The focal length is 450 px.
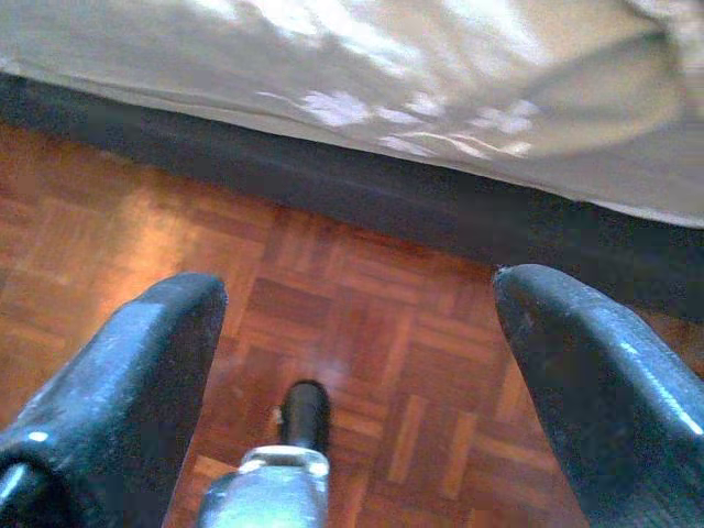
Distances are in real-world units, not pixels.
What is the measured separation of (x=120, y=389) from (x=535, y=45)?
0.912 ft

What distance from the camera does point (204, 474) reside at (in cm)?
67.5

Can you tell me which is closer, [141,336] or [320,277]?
[141,336]

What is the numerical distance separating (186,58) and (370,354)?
18.72 inches

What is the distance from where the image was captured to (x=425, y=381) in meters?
0.677

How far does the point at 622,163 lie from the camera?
12.61 inches

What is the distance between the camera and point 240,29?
311 mm

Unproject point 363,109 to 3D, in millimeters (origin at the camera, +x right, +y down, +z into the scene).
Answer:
(9, -120, 357)

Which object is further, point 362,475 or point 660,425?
point 362,475

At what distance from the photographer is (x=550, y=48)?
0.835 ft

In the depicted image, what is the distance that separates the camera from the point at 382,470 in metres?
0.666

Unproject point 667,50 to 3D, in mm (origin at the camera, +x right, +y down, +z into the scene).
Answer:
(165, -110, 234)

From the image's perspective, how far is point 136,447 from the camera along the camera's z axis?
0.203 feet

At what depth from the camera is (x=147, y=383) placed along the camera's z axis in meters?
0.064

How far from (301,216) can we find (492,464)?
0.473m

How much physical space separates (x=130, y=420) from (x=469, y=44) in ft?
0.911

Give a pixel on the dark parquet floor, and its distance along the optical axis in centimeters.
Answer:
(362,320), 69.0 centimeters

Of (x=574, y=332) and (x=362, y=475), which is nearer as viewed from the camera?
(x=574, y=332)
